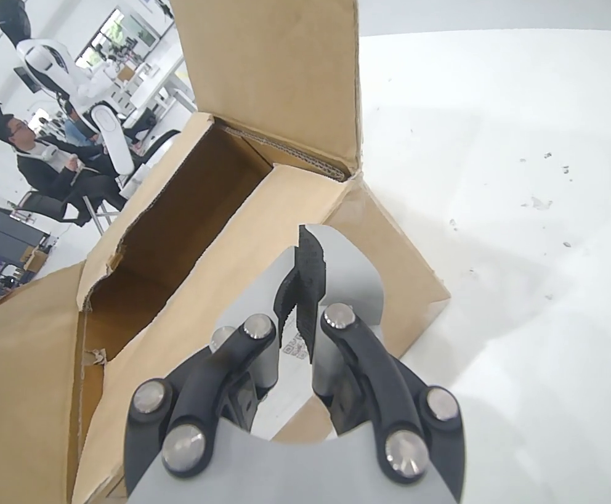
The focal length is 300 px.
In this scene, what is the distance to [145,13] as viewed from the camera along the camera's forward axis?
15.754 feet

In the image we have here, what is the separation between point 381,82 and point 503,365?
390mm

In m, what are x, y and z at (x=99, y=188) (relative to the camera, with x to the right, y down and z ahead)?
(-1.511, -0.455, 2.077)

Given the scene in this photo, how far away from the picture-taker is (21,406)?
0.624ft

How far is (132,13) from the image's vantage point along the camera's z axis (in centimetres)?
473.5

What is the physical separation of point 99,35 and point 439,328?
22.053 feet

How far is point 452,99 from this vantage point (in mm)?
321

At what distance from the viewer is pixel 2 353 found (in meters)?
0.233

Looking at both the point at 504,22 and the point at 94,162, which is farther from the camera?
the point at 94,162

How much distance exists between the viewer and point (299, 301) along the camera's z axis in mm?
118

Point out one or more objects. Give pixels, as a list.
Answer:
- box [178, 303]

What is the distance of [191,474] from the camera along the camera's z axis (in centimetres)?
5.2

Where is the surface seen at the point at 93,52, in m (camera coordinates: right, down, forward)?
(-3.572, -3.348, 4.634)

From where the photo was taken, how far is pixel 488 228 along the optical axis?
9.37 inches

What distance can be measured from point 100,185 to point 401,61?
2344mm

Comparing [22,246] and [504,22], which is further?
[22,246]

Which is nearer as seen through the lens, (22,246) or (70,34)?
(22,246)

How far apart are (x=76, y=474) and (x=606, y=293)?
13.30 inches
